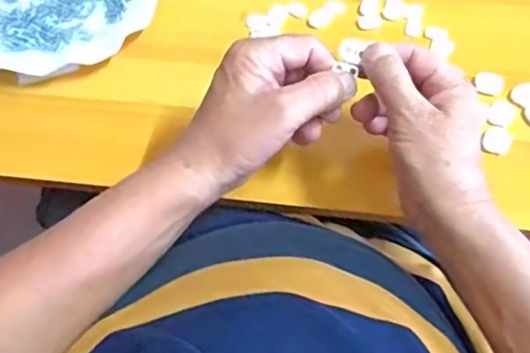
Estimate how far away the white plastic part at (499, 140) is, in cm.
46.7
